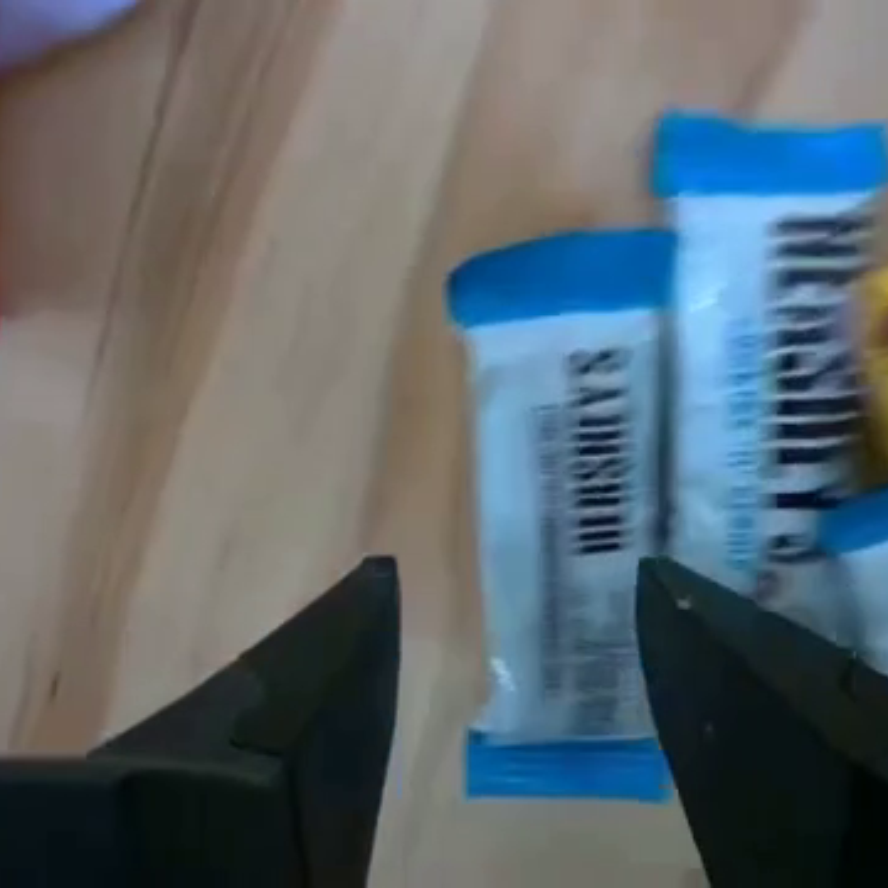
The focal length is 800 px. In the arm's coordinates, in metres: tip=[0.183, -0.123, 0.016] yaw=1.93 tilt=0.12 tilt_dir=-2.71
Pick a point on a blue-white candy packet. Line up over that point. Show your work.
Blue-white candy packet: at (578, 482)
Where the gripper would land: (515, 555)
Error right in the picture ≈ 0.010 m
Error up in the picture ≈ 0.011 m
Picture right, in the arm's axes = (cos(yaw), sin(yaw)) = (cos(1.93), sin(1.93)) = (-0.352, 0.936)
Picture up, in the arm's axes = (-sin(yaw), cos(yaw)) = (-0.936, -0.352)
Move = error right · picture right + error up · picture up = 0.010 · (-0.352, 0.936) + 0.011 · (-0.936, -0.352) = (-0.014, 0.005) m
Goal = tip + move = (0.183, -0.123) + (-0.014, 0.005) = (0.169, -0.118) m
Length of the move = √((-0.014)² + 0.005²) = 0.015 m
Already lined up (within 0.02 m)? 0.015 < 0.02, so yes
